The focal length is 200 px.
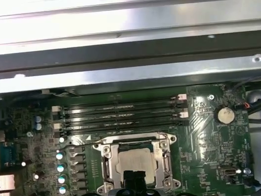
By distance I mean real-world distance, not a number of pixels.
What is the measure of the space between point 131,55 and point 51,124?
0.182 m

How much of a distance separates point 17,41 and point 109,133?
184 mm

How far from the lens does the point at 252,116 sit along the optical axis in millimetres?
263

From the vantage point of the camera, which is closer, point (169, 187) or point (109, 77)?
point (109, 77)

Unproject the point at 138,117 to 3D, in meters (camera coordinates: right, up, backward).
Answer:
(0.009, -0.024, -0.241)

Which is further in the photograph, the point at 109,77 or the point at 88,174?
the point at 88,174

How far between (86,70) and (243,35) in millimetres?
77

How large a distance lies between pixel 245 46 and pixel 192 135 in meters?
0.165

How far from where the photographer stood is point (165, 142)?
236mm

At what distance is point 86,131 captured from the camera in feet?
0.783

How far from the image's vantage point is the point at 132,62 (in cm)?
9.5

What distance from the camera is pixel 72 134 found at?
9.35 inches

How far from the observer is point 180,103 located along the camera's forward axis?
231 mm

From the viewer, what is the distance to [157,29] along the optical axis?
0.916ft

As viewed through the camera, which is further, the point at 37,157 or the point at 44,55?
the point at 37,157

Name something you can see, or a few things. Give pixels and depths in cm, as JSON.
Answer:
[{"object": "coin battery", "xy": [224, 114], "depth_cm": 24.0}]

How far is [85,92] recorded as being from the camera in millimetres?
239

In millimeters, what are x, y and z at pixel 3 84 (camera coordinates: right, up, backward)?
(-62, 6, -93)
